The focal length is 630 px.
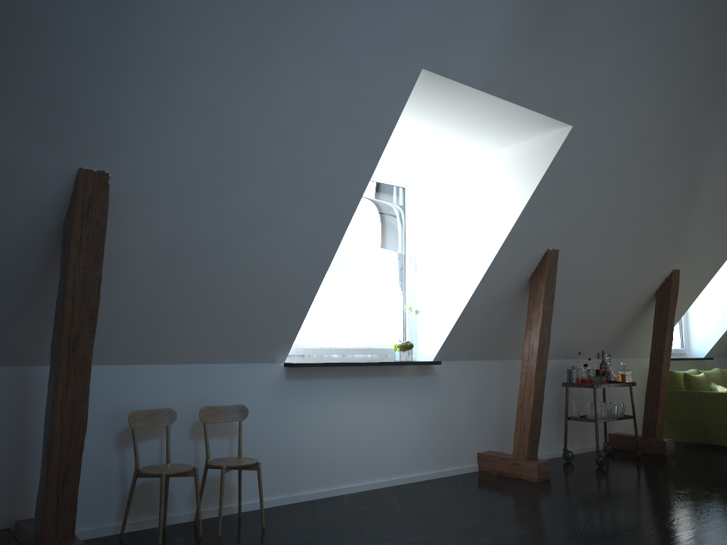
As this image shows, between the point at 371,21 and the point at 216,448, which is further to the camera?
the point at 216,448

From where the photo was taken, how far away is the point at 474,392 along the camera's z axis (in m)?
5.54

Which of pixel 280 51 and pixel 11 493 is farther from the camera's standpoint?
pixel 11 493

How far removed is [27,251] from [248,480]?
203 cm

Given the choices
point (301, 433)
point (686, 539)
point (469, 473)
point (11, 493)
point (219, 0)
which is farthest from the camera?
point (469, 473)

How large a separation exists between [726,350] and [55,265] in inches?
338

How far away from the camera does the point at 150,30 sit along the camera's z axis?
2.69 m

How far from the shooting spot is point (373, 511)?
4.09m

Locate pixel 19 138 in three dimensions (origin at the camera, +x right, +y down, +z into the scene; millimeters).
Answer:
(-1471, -572, 2692)

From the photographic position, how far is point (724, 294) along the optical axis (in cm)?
823

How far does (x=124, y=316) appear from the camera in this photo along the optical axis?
3497 mm

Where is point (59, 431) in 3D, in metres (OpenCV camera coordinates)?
(-1.40, 0.73, 2.91)

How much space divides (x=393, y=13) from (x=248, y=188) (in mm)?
1176

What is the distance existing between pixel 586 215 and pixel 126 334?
359 cm

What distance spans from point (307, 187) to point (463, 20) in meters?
1.25

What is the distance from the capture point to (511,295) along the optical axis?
5248 millimetres

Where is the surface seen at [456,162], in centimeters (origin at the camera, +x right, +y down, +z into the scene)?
(77, -91, 520)

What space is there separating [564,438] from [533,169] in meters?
2.77

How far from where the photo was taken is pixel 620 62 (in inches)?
166

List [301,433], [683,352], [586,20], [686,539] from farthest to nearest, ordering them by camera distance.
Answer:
[683,352], [301,433], [586,20], [686,539]

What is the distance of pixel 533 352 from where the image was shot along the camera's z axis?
512 centimetres

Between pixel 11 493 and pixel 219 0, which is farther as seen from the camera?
pixel 11 493

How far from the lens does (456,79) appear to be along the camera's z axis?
364 cm
